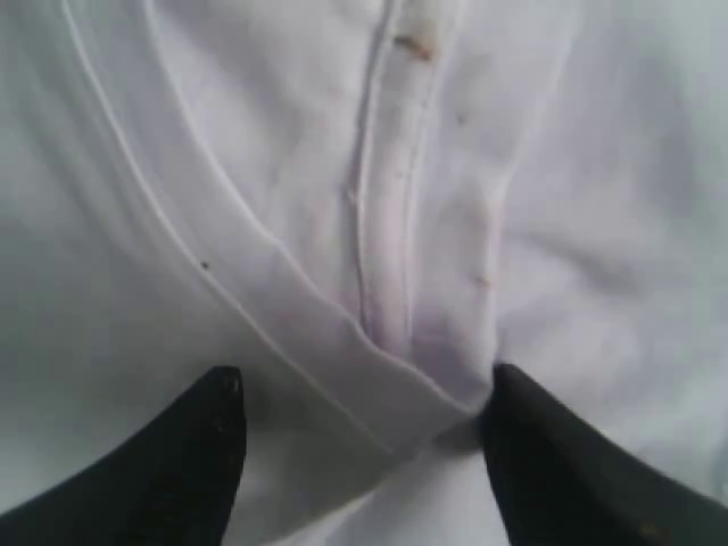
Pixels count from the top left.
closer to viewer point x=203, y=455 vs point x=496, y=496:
Point x=203, y=455
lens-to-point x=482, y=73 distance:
11.0 centimetres
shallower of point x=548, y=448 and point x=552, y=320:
Point x=548, y=448
